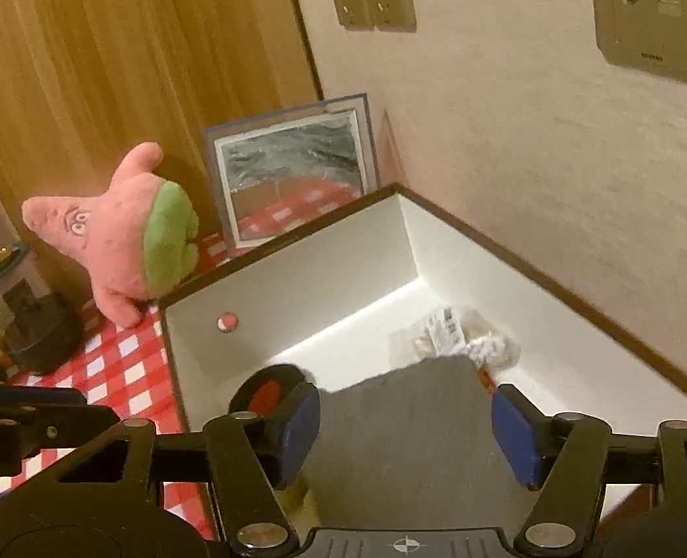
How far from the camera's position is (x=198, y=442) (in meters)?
0.090

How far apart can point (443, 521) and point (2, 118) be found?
0.687 meters

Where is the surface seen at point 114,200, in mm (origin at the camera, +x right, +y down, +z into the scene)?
(-294, -98, 570)

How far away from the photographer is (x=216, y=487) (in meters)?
0.071

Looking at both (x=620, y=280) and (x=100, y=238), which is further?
(x=100, y=238)

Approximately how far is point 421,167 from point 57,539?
0.525 m

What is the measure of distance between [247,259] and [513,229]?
23.8cm

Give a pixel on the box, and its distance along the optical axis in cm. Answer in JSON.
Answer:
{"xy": [342, 230], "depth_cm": 44.6}

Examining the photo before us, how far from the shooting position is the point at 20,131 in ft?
1.770

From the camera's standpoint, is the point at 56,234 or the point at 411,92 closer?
the point at 411,92

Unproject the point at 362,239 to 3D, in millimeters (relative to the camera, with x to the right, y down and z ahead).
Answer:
(18, -38, 459)

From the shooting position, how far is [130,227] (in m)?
0.556

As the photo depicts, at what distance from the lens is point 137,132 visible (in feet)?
2.030

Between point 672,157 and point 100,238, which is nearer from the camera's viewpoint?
point 672,157

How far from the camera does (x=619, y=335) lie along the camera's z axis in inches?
9.47

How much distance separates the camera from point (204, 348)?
441 mm

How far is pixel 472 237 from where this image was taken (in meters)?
0.357

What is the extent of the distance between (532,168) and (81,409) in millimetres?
349
